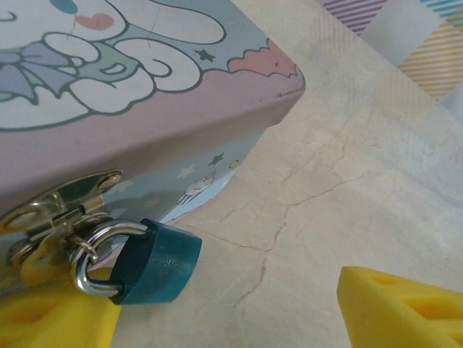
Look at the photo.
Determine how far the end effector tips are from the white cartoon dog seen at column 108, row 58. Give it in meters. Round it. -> 0.07 meters away.
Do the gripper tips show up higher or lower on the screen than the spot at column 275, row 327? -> In the shot, the gripper tips appear higher than the spot at column 275, row 327.
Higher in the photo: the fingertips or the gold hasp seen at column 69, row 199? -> The gold hasp seen at column 69, row 199 is higher in the photo.
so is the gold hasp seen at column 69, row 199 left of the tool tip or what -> Yes.
